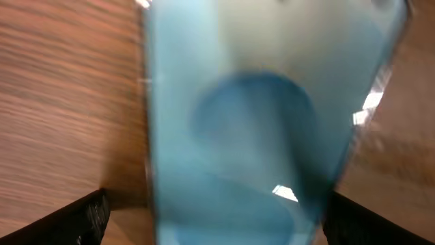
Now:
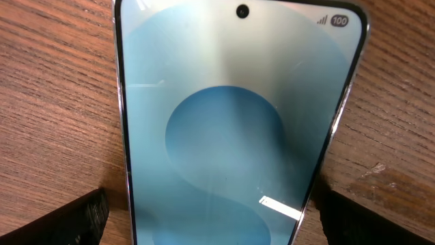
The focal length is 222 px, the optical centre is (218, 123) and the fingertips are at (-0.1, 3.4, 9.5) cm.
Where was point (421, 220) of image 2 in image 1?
[415, 179]
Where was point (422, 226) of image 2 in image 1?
[416, 185]
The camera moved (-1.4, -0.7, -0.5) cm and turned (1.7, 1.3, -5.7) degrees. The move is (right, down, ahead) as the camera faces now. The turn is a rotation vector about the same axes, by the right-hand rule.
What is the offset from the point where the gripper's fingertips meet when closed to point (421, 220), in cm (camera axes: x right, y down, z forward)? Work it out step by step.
Match in image 1: (415, 179)
Lens distortion: small
With the camera's turn undone = (415, 179) rotated by (-1.7, -1.3, 5.7) degrees = (401, 204)
Parallax in x = 401 − 421 = -20 px
Pixels from centre = 401 − 218 = 183 px
Depth = (focal length × move right − pixels from centre × move ahead) / parallax = (222 × (-1.4) − 183 × (-0.5)) / (-20) = (-310.8 − (-91.5)) / (-20) = -219.3 / (-20) = 11.0 cm
Right of the camera = (x − centre x) × depth / focal length = (421 − 218) × 11.0 / 222 = 10.1 cm
Down from the camera = (y − centre y) × depth / focal length = (220 − 123) × 11.0 / 222 = 4.8 cm
From the fingertips = (right, down, depth) − fingertips = (10.1, 4.8, 11.0) − (-0.1, 3.4, 9.5) = (10.2, 1.4, 1.5) cm
Between the fingers? no
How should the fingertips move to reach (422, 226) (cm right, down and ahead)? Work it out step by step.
Match in image 1: (416, 185)
Lens distortion: small
With the camera's turn undone = (416, 185) rotated by (-1.7, -1.3, 5.7) degrees = (402, 210)
Parallax in x = 402 − 422 = -20 px
Pixels from centre = 402 − 218 = 184 px
Depth = (focal length × move right − pixels from centre × move ahead) / parallax = (222 × (-1.4) − 184 × (-0.5)) / (-20) = (-310.8 − (-92)) / (-20) = -218.8 / (-20) = 10.9 cm
Right of the camera = (x − centre x) × depth / focal length = (422 − 218) × 10.9 / 222 = 10.0 cm
Down from the camera = (y − centre y) × depth / focal length = (226 − 123) × 10.9 / 222 = 5.1 cm
From the fingertips = (right, down, depth) − fingertips = (10.0, 5.1, 10.9) − (-0.1, 3.4, 9.5) = (10.1, 1.7, 1.4) cm
Between the fingers? no
